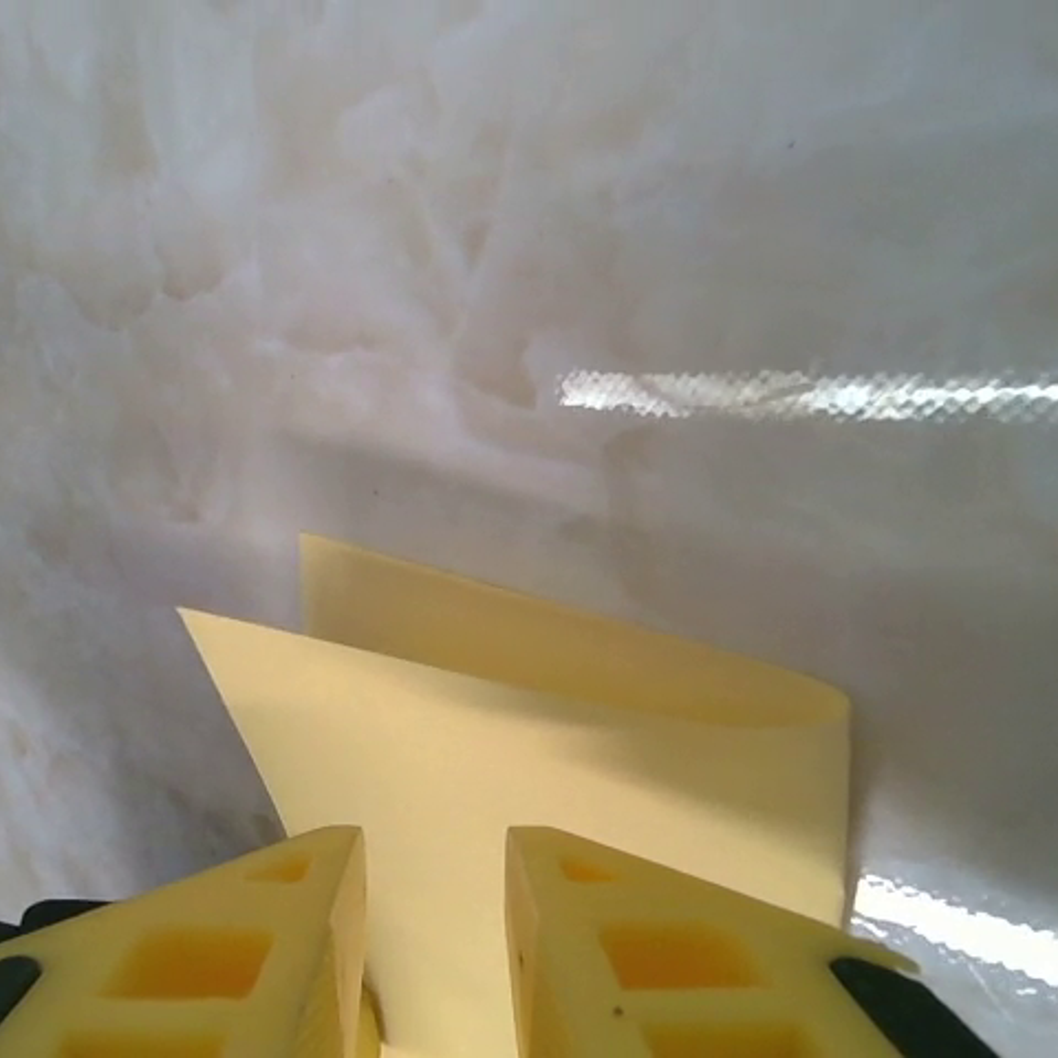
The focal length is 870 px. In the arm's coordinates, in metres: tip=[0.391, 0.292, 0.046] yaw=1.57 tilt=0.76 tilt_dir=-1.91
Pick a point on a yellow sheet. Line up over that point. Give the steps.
Yellow sheet: at (468, 710)
Spot straight below the gripper: (608, 753)
Gap right in the picture ≈ -0.024 m
Gap up in the picture ≈ 0.000 m
Picture right, in the arm's axes = (cos(yaw), sin(yaw)) = (cos(1.57), sin(1.57)) = (0.001, 1.000)
Picture up, in the arm's axes = (-sin(yaw), cos(yaw)) = (-1.000, 0.001)
Move = gap right × picture right + gap up × picture up = -0.024 × (0.001, 1.000) + 0.000 × (-1.000, 0.001) = (0.000, -0.024) m
Goal = tip + move = (0.391, 0.292) + (0.000, -0.024) = (0.391, 0.268) m
Distance to move = √(0.000² + (-0.024)²) = 0.024 m
Lined up before the move (within 0.02 m)? 0.024 ≥ 0.02, so no
